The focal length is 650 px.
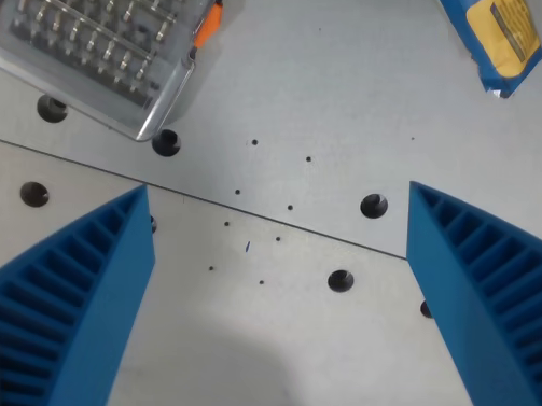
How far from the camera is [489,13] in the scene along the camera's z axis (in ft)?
1.133

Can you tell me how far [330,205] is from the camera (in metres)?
0.426

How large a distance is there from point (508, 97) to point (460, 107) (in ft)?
0.118

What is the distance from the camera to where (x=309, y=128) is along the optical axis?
404 mm

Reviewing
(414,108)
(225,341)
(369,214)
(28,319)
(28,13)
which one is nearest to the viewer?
(28,319)

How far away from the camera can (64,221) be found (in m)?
0.433

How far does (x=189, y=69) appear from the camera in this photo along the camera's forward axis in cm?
37.7

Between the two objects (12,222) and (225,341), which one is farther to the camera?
(225,341)

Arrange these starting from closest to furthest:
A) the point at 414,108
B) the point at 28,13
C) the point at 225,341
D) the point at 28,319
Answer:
1. the point at 28,319
2. the point at 28,13
3. the point at 414,108
4. the point at 225,341

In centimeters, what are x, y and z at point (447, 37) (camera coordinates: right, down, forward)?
(10.3, -9.7, 37.9)

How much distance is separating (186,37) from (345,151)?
0.121 metres

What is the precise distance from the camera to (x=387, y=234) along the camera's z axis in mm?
435

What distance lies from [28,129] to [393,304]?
26.8 cm

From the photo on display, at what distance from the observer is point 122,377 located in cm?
48.9

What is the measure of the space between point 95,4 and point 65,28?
0.022m

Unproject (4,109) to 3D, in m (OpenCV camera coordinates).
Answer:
(-0.162, -0.057, 0.402)

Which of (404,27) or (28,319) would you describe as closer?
(28,319)

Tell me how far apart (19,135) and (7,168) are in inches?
0.97

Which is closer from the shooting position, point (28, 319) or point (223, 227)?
point (28, 319)

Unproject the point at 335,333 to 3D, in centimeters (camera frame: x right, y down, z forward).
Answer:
(4.6, 9.4, 46.9)

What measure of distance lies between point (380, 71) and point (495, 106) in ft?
0.244

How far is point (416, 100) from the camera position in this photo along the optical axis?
395 mm

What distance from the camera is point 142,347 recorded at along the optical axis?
0.477m
